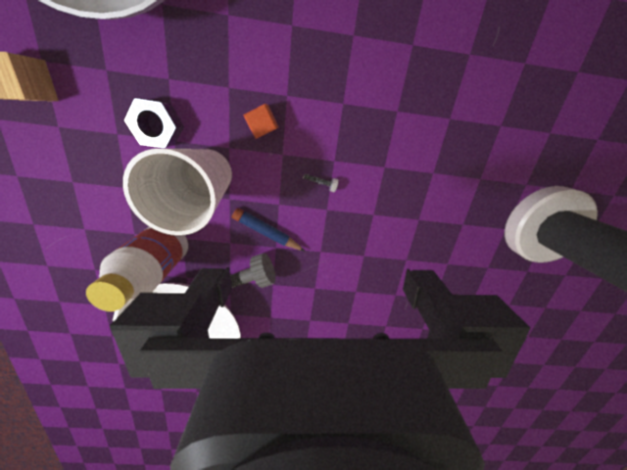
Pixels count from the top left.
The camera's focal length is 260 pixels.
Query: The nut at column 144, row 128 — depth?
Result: ~24.9 centimeters
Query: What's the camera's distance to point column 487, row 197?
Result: ~30.0 centimeters
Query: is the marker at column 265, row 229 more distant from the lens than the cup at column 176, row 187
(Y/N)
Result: Y
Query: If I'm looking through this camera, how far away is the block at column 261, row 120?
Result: ~23.9 centimeters
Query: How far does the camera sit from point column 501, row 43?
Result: ~23.9 centimeters
